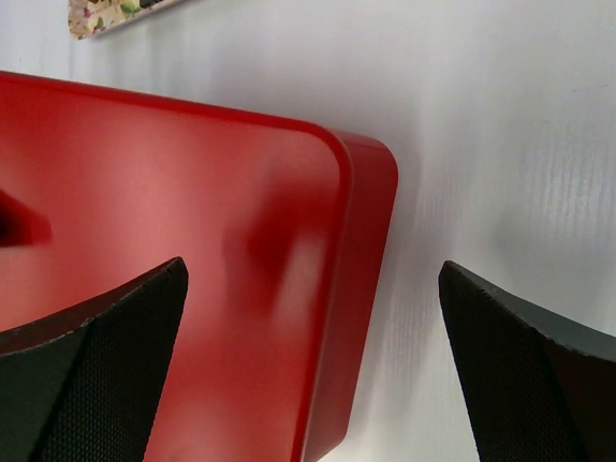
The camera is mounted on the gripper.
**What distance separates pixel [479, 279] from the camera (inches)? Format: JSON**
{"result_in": 4.9}

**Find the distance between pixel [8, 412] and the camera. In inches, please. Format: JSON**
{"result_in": 2.6}

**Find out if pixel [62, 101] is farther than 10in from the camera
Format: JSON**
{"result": false}

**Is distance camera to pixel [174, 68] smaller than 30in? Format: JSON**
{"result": true}

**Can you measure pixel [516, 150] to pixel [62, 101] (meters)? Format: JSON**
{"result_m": 0.191}

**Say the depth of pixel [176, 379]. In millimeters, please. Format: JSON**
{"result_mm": 184}

